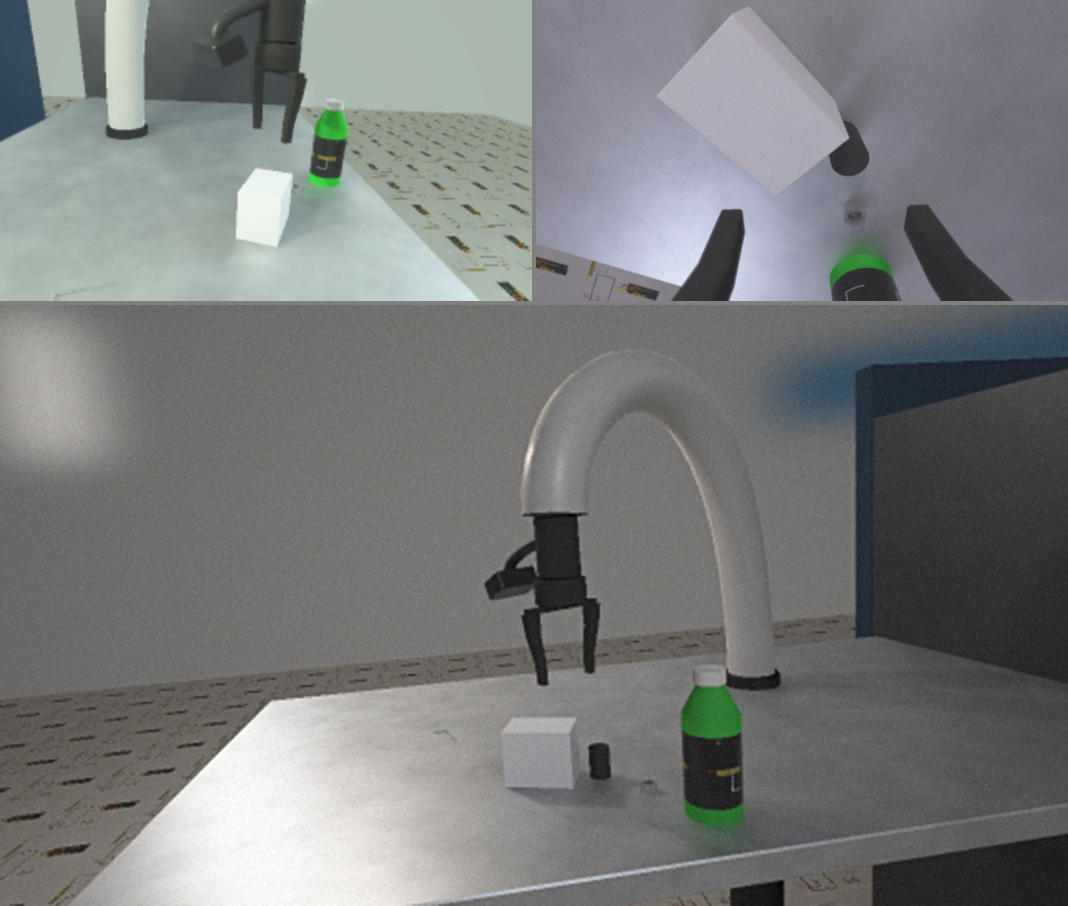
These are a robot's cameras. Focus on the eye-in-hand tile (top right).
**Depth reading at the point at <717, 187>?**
24.3 cm.

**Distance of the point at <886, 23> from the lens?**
19.5 cm.

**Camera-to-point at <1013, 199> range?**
25.8 cm.

